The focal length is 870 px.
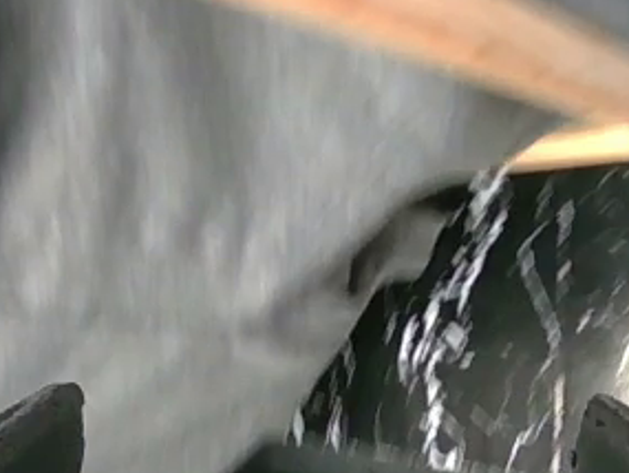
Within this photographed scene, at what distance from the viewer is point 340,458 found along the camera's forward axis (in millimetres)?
570

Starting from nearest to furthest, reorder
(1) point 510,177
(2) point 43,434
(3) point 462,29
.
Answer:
1. (2) point 43,434
2. (3) point 462,29
3. (1) point 510,177

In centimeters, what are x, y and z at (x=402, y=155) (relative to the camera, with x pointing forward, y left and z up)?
(31.5, -3.2, 2.9)

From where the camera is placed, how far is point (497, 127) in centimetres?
31.6

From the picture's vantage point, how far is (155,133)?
0.292 m

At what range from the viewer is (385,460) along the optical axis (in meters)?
0.546

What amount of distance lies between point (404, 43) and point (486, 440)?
1.054 ft

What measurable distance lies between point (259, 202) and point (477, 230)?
215mm

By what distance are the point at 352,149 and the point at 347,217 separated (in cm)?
3.1

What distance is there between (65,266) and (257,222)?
0.073m

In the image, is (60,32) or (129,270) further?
(129,270)

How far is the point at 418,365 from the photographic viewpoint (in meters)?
0.530

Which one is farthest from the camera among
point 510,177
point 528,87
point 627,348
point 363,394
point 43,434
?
point 363,394

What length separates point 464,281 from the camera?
0.511 metres

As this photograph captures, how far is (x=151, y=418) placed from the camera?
16.57 inches

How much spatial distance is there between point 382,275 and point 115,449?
0.644 feet

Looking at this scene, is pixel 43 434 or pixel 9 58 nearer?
pixel 43 434

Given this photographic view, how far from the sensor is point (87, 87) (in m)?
0.271

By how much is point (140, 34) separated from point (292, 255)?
110mm

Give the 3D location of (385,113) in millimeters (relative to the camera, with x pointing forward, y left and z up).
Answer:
(304, -25, 42)

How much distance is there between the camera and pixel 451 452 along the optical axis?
510mm

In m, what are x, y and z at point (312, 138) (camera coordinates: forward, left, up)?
(0.313, 0.001, 0.035)

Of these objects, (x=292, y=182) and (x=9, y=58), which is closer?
(x=9, y=58)
